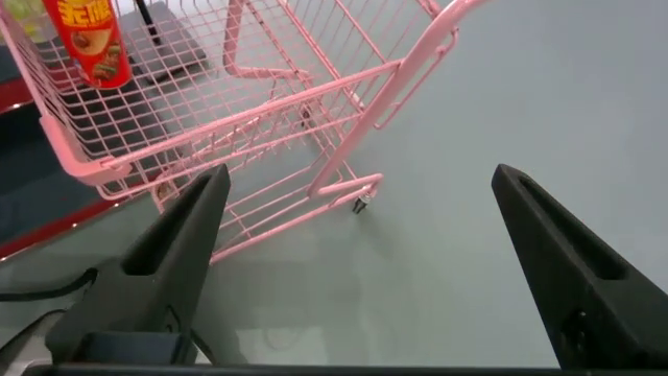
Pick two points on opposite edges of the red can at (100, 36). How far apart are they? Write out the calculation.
True size ≈ 6.6 cm
Opposite edges: (66, 48), (119, 30)
Size in pixels = sqrt((119 - 66)^2 + (48 - 30)^2) = 56 px
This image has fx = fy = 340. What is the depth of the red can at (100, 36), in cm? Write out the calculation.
Depth = focal length * true size / size in pixels = 340 * 6.6 / 56 = 40.1 cm
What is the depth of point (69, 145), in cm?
34.6
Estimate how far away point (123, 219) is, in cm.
98.9
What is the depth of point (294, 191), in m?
1.081
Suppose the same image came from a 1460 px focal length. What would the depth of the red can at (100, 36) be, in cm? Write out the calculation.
Depth = focal length * true size / size in pixels = 1460 * 6.6 / 56 = 172.1 cm
